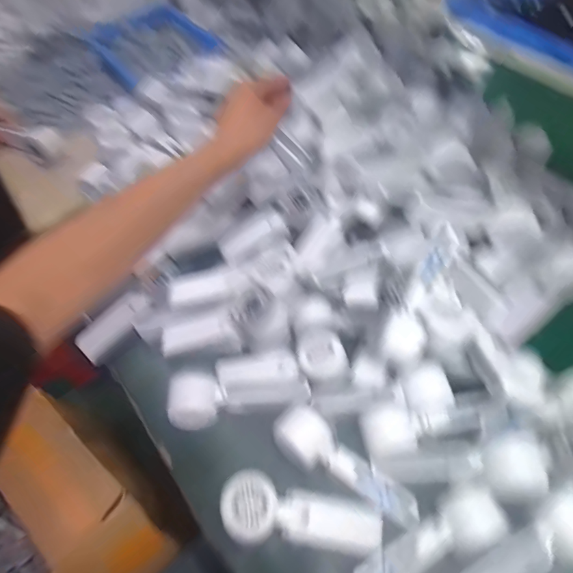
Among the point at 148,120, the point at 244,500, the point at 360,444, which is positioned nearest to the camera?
the point at 244,500

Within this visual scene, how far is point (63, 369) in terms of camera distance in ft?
3.926

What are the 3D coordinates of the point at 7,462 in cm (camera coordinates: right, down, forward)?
(-51.5, 32.5, 79.0)

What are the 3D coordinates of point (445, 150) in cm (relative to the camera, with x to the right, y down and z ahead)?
(22.1, -18.9, 59.9)

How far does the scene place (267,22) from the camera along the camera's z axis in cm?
98.0

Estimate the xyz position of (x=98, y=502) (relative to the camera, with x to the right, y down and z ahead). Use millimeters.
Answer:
(-351, 405, 802)

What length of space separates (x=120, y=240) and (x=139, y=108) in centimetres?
44.8

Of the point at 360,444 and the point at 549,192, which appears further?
the point at 549,192

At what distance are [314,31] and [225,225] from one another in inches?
26.11

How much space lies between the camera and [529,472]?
43.8 centimetres

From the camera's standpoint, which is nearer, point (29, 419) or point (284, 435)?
point (284, 435)

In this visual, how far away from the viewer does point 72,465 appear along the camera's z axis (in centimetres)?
79.3

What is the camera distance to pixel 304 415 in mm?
499

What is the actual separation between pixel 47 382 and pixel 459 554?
3.713ft

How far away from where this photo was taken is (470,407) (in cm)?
49.2

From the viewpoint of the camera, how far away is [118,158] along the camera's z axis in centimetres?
71.5

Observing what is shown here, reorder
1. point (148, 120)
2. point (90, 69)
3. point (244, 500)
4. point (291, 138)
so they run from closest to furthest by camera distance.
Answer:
point (244, 500)
point (291, 138)
point (148, 120)
point (90, 69)

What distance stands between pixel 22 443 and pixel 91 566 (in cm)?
27.2

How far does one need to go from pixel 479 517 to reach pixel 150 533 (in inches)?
19.67

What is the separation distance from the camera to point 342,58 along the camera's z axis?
65.3cm

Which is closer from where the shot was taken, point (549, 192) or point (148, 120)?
point (549, 192)

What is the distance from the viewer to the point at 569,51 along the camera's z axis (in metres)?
1.130

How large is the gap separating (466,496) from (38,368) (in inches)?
45.28
